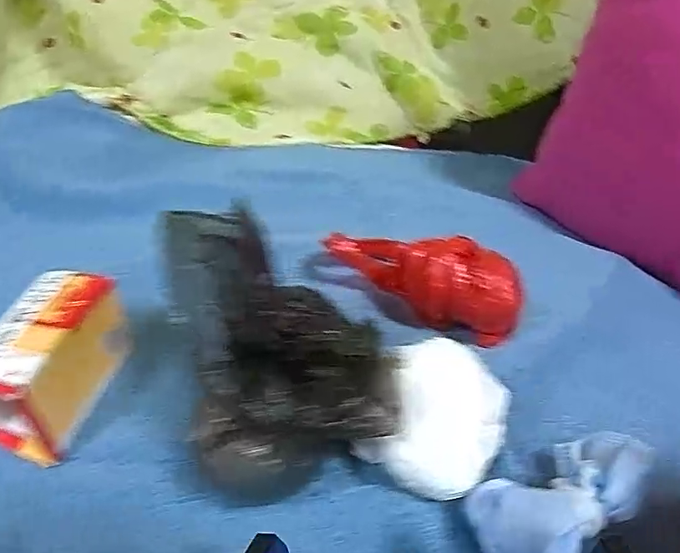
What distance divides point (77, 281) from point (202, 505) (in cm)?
12.9

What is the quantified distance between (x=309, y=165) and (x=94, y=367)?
33.7cm

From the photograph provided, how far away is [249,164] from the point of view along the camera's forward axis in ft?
1.702

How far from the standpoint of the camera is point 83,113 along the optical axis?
1.660 feet

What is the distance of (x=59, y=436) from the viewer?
0.200 metres

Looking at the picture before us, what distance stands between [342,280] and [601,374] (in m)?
0.165

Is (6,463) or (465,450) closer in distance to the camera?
(465,450)

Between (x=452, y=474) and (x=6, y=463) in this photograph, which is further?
(x=6, y=463)

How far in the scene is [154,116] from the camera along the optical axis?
0.614m

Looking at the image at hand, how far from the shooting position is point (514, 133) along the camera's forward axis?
0.777 m

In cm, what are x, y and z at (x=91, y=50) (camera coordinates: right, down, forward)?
(-38.4, -36.4, 66.5)

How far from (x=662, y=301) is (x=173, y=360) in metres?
0.357

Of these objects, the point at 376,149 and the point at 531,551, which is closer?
the point at 531,551

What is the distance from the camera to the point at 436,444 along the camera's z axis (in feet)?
0.548

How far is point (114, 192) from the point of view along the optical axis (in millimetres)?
433

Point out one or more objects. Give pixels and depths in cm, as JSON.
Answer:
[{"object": "blanket", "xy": [17, 547], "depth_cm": 15.4}, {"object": "black bag", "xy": [269, 370], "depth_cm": 15.6}, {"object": "light blue wad", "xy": [552, 505], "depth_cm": 13.9}, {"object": "red bag", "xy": [445, 282], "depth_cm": 26.2}, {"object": "white wad", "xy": [445, 412], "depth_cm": 17.1}, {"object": "small orange box", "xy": [39, 363], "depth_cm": 18.8}]

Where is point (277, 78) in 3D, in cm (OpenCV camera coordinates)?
(-10.1, -29.8, 72.7)

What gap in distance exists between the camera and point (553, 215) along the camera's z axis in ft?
1.568
